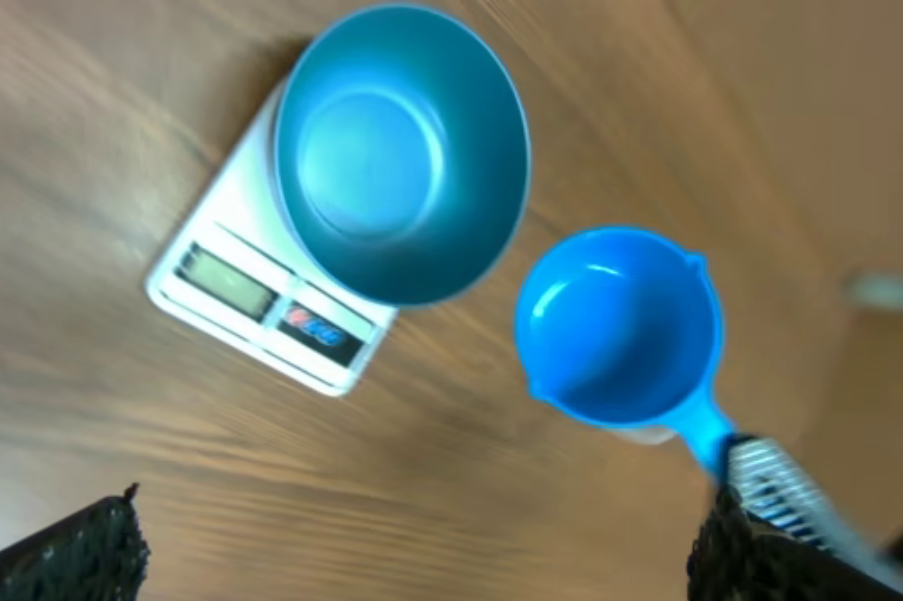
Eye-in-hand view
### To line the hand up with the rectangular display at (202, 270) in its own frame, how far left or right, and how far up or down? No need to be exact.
The in-plane displacement from the gripper axis to the rectangular display at (202, 270) amounts to 0.14 meters to the left and 0.06 meters down.

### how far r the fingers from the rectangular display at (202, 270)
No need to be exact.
0.31 meters away.

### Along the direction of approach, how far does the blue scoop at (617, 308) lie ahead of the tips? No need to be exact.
Roughly 0.18 meters ahead of the tips.

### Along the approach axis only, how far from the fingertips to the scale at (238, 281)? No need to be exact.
Still 0.28 meters.

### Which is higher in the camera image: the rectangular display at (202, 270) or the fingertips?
The rectangular display at (202, 270) is higher in the camera image.

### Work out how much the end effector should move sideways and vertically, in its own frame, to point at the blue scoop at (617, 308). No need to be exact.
The alignment correction needed for the blue scoop at (617, 308) in the gripper's own frame is 0.09 meters to the right and 0.04 meters down.

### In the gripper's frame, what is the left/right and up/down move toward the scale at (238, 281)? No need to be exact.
To center the scale at (238, 281) on the tool axis, the gripper moves 0.12 meters to the left and 0.07 meters down.

